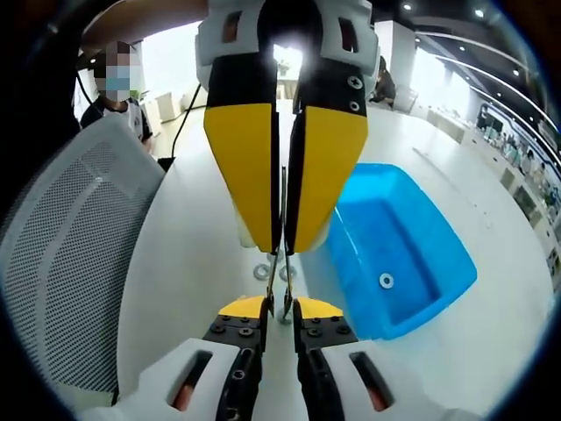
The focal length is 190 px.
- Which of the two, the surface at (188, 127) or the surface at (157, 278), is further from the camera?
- The surface at (188, 127), it's more distant.
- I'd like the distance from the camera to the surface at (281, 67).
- Depth: 232.1 centimetres.
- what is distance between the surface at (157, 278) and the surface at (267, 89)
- It's about 18.3 centimetres.
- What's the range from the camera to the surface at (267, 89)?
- The depth is 4.7 centimetres.
